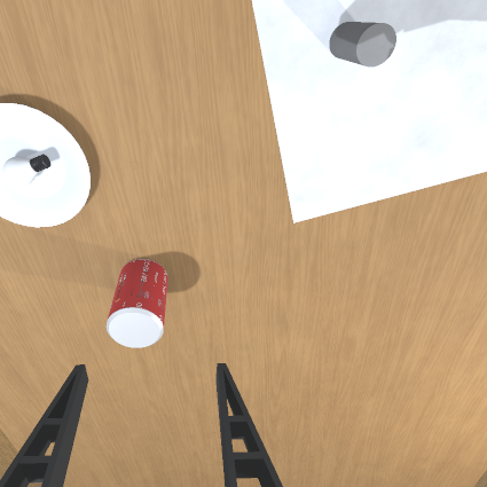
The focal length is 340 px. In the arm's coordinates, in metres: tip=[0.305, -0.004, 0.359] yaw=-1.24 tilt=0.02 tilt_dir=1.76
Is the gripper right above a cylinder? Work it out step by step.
Cylinder: at (363, 42)
Spot straight below the gripper: (179, 127)
Error right in the picture ≈ 0.163 m
Error up in the picture ≈ 0.096 m
Picture right, in the arm's axes = (cos(yaw), sin(yaw)) = (cos(-1.24), sin(-1.24)) = (0.325, -0.946)
Picture up, in the arm's axes = (-sin(yaw), cos(yaw)) = (0.946, 0.325)
Move = error right × picture right + error up × picture up = 0.163 × (0.325, -0.946) + 0.096 × (0.946, 0.325) = (0.144, -0.123) m
Target = tip + move = (0.305, -0.004) + (0.144, -0.123) = (0.449, -0.127) m
Distance to move = √(0.144² + (-0.123)²) = 0.189 m
Lined up (within 0.02 m)? 0.189 ≥ 0.02, so no
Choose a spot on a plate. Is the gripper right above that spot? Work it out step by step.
Plate: at (26, 140)
Spot straight below the gripper: (179, 127)
Error right in the picture ≈ -0.182 m
Error up in the picture ≈ -0.017 m
Picture right, in the arm's axes = (cos(yaw), sin(yaw)) = (cos(-1.24), sin(-1.24)) = (0.325, -0.946)
Picture up, in the arm's axes = (-sin(yaw), cos(yaw)) = (0.946, 0.325)
Move = error right × picture right + error up × picture up = -0.182 × (0.325, -0.946) + (-0.017) × (0.946, 0.325) = (-0.075, 0.167) m
Target = tip + move = (0.305, -0.004) + (-0.075, 0.167) = (0.230, 0.163) m
Distance to move = √((-0.075)² + 0.167²) = 0.183 m
Lined up (within 0.02 m)? 0.183 ≥ 0.02, so no
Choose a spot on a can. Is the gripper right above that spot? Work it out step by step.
Can: at (139, 304)
Spot straight below the gripper: (179, 127)
Error right in the picture ≈ -0.047 m
Error up in the picture ≈ -0.192 m
Picture right, in the arm's axes = (cos(yaw), sin(yaw)) = (cos(-1.24), sin(-1.24)) = (0.325, -0.946)
Picture up, in the arm's axes = (-sin(yaw), cos(yaw)) = (0.946, 0.325)
Move = error right × picture right + error up × picture up = -0.047 × (0.325, -0.946) + (-0.192) × (0.946, 0.325) = (-0.197, -0.018) m
Target = tip + move = (0.305, -0.004) + (-0.197, -0.018) = (0.108, -0.022) m
Distance to move = √((-0.197)² + (-0.018)²) = 0.198 m
Lined up (within 0.02 m)? 0.198 ≥ 0.02, so no
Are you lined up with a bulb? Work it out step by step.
Bulb: at (24, 169)
Spot straight below the gripper: (179, 127)
Error right in the picture ≈ -0.179 m
Error up in the picture ≈ -0.042 m
Picture right, in the arm's axes = (cos(yaw), sin(yaw)) = (cos(-1.24), sin(-1.24)) = (0.325, -0.946)
Picture up, in the arm's axes = (-sin(yaw), cos(yaw)) = (0.946, 0.325)
Move = error right × picture right + error up × picture up = -0.179 × (0.325, -0.946) + (-0.042) × (0.946, 0.325) = (-0.098, 0.156) m
Target = tip + move = (0.305, -0.004) + (-0.098, 0.156) = (0.207, 0.152) m
Distance to move = √((-0.098)² + 0.156²) = 0.184 m
Lined up (within 0.02 m)? 0.184 ≥ 0.02, so no
